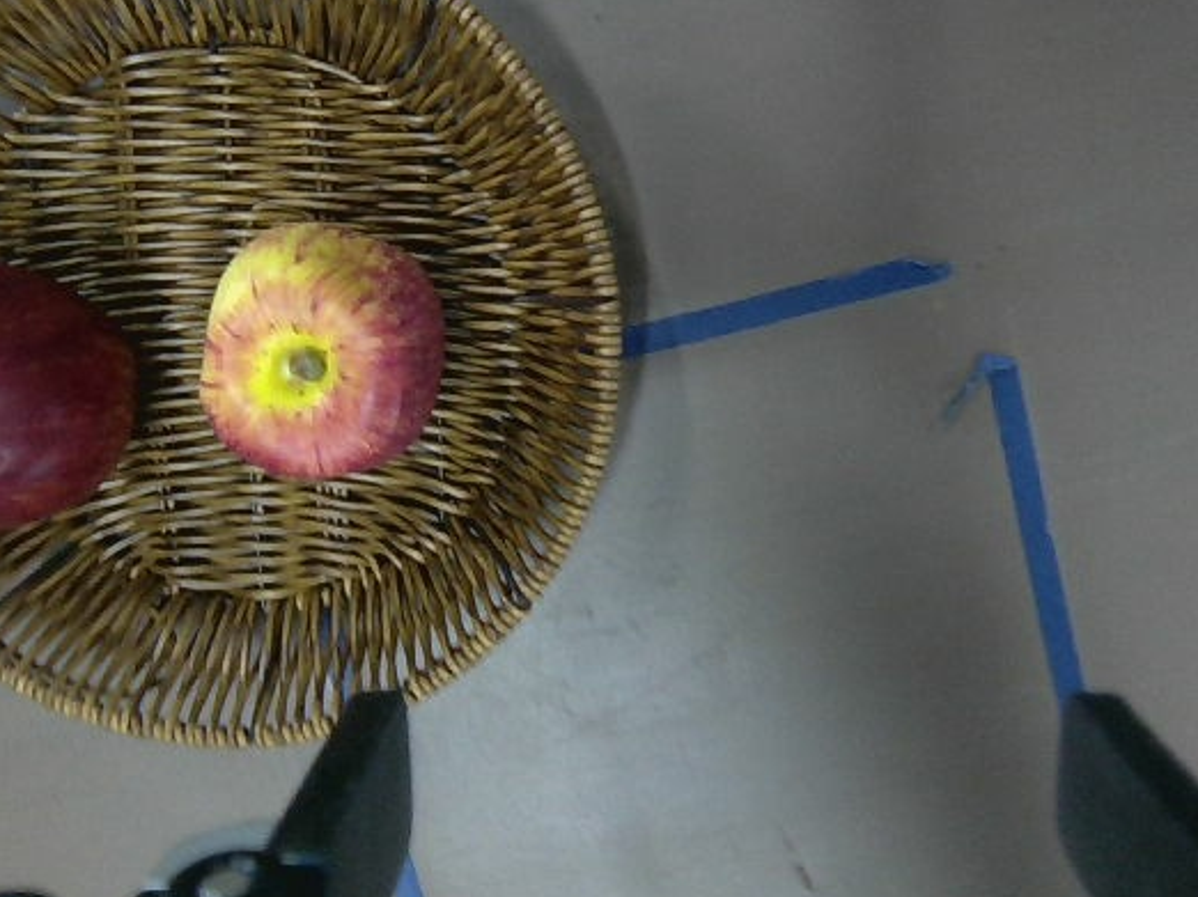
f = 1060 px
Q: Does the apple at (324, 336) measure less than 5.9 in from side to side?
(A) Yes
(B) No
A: A
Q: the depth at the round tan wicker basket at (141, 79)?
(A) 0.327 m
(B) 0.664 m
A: A
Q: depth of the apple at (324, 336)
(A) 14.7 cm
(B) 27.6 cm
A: B
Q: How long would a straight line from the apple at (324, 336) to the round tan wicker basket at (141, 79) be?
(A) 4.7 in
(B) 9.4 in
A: A
